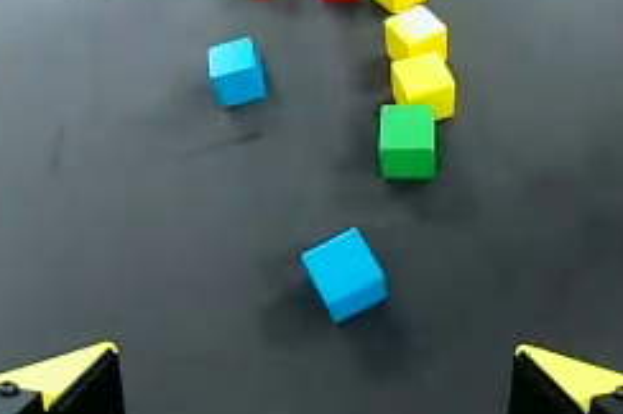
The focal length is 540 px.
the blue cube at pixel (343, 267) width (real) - 0.031 meters.
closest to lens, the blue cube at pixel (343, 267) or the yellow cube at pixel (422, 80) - The blue cube.
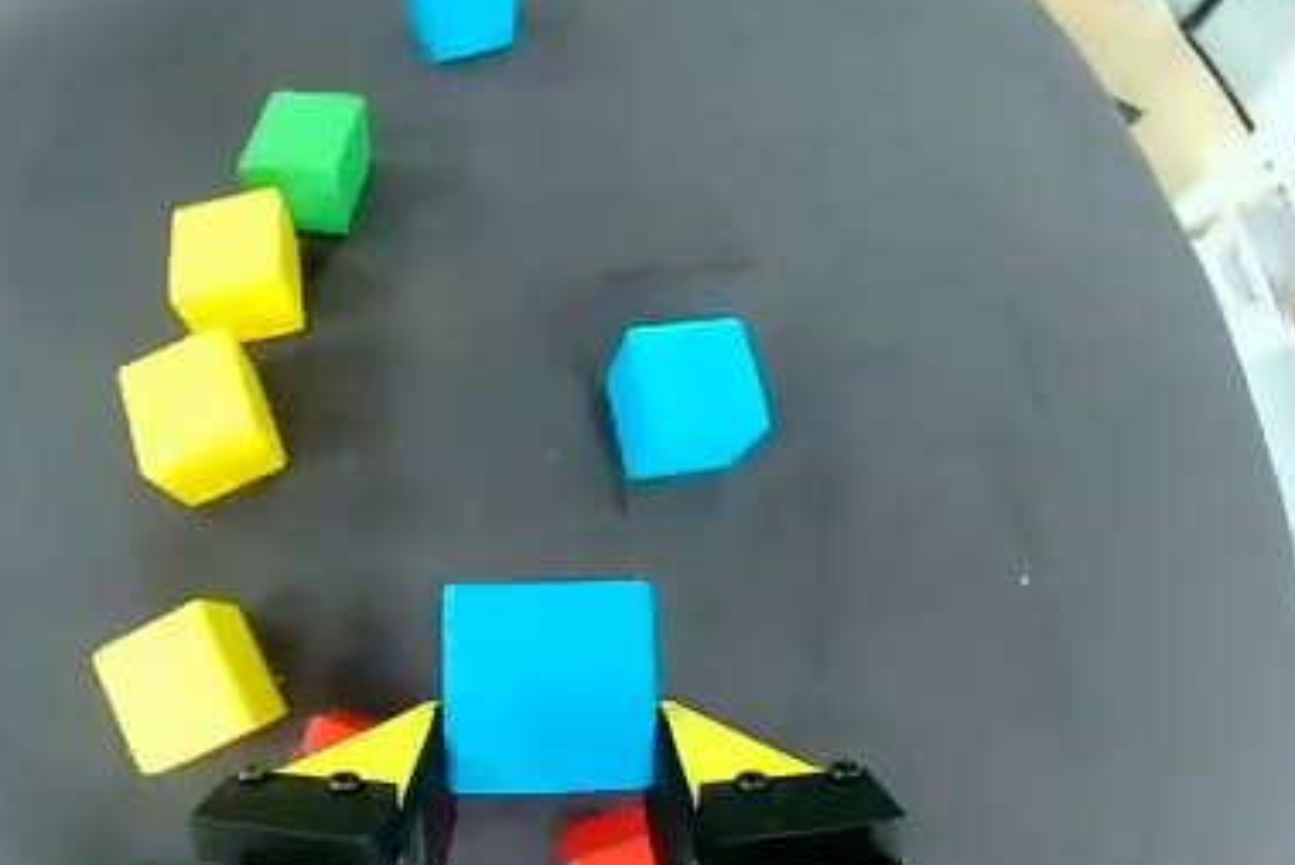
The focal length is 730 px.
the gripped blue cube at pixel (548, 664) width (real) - 0.029 meters.
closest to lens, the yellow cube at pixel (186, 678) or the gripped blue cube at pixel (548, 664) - The gripped blue cube.
